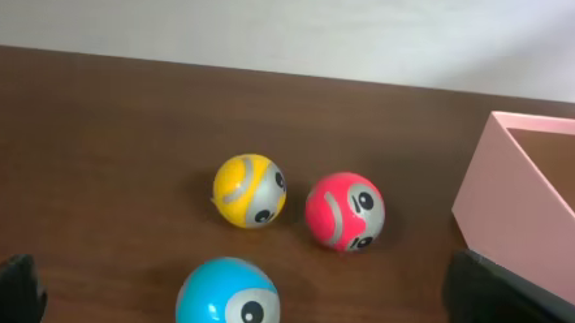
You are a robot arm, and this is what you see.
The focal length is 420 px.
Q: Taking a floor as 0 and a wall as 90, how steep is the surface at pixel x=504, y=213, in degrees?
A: 88 degrees
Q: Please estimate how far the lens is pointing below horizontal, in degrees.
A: 34 degrees
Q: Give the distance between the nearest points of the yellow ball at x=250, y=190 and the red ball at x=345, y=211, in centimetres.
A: 1.7 cm
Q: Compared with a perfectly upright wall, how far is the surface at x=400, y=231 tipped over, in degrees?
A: 90 degrees
